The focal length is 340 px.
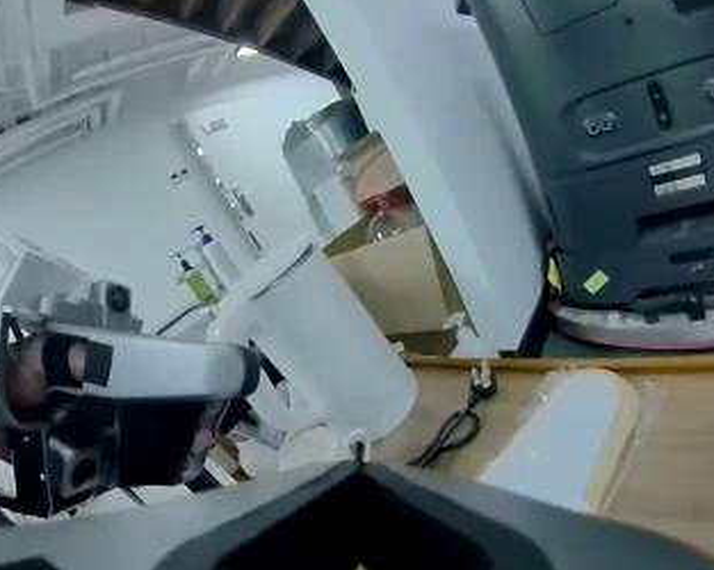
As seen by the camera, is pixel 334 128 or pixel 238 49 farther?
pixel 238 49

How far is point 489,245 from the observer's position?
78.3cm

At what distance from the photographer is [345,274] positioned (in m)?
1.035

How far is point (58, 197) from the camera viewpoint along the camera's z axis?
7.721 feet

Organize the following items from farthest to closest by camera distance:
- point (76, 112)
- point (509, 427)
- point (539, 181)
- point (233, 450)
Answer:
point (76, 112)
point (539, 181)
point (233, 450)
point (509, 427)

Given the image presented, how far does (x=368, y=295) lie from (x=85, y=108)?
2.881 metres

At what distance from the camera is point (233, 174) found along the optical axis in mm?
3307

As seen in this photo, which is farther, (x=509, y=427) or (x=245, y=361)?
(x=509, y=427)

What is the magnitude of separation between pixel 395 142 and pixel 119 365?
27.13 inches

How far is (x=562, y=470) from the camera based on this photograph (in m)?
0.228

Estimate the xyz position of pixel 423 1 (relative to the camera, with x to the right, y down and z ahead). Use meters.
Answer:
(0.164, -0.740, 0.749)

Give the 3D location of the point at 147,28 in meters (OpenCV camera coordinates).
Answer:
(-1.635, -2.000, 2.121)

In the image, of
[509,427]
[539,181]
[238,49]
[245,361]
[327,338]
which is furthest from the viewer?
[238,49]

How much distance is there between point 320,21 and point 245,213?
2883 mm

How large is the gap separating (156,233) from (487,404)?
3170 millimetres

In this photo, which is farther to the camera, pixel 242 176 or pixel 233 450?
pixel 242 176

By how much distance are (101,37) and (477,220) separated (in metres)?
2.928

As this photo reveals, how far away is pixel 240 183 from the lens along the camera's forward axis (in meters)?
3.336

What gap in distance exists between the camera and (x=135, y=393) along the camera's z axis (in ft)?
0.434

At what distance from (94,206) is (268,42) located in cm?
193.8

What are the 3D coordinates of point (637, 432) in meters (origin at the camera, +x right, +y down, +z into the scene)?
(0.245, 0.127, 0.234)

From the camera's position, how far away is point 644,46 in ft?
1.352

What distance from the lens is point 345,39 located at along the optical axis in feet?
2.058
